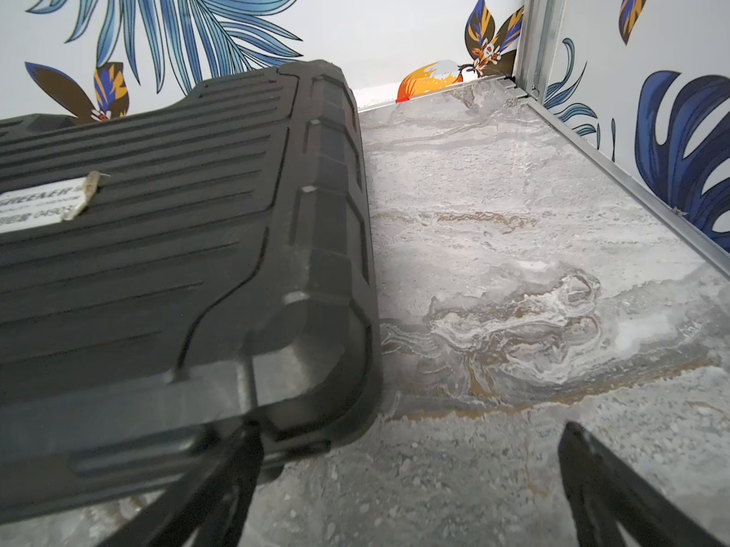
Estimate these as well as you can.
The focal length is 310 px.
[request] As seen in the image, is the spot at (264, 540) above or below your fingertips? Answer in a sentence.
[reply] In the image, the spot at (264, 540) is below the fingertips.
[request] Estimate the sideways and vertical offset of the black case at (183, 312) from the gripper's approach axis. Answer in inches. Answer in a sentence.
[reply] It's 3.2 in left and 1.0 in up in the gripper's frame.
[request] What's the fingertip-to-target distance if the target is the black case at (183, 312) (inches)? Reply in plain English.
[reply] Straight-line range from the fingertips to the black case: 3.5 in.
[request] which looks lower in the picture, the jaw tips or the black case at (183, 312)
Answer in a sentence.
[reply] The jaw tips are lower in the picture.
